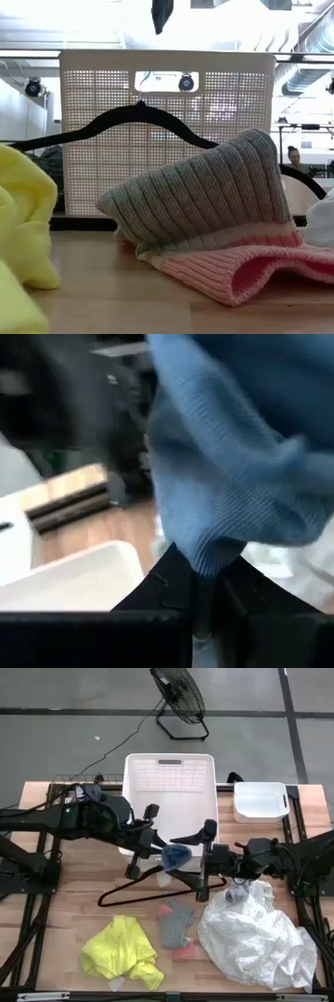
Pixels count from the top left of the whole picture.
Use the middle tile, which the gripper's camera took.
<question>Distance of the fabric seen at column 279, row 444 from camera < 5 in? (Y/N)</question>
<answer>Y.</answer>
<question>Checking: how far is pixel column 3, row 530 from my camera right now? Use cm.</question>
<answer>62.4</answer>
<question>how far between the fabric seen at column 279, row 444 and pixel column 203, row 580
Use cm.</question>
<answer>4.1</answer>
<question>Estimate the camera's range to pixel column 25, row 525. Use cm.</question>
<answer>61.7</answer>
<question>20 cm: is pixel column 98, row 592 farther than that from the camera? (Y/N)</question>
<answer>Y.</answer>
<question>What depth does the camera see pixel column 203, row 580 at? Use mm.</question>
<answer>81</answer>
